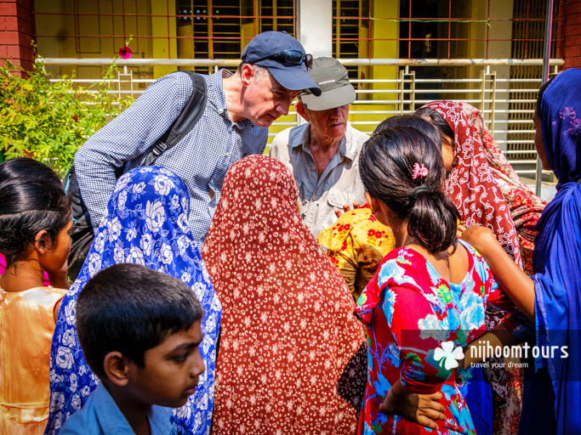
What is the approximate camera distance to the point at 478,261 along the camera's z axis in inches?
71.6

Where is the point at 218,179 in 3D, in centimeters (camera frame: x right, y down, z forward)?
(-38, -20, 286)

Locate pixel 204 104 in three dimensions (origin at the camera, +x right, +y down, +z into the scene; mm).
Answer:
(-433, -569, 2760)

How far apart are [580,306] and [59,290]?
1.77 metres

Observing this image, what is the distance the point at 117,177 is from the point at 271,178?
1.03m

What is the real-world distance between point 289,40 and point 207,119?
58cm

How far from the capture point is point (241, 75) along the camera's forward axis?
2.84 meters

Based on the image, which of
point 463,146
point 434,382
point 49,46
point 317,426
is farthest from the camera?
point 49,46

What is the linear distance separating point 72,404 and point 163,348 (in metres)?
0.70

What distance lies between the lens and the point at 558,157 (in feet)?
6.11

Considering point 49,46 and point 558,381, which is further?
point 49,46

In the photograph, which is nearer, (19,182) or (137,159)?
(19,182)

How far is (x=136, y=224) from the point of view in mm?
1842

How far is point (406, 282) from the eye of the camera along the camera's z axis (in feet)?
5.27

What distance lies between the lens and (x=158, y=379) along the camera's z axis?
136cm

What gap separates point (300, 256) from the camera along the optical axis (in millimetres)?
1974

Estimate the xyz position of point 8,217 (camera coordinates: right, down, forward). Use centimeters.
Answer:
(-102, 0, 199)

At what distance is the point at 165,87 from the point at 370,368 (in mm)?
1625

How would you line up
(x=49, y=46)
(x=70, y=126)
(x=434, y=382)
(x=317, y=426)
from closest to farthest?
(x=434, y=382) → (x=317, y=426) → (x=70, y=126) → (x=49, y=46)

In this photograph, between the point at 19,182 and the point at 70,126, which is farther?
the point at 70,126

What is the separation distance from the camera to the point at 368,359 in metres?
1.85

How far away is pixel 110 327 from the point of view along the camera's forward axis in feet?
4.43

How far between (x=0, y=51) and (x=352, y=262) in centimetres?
608
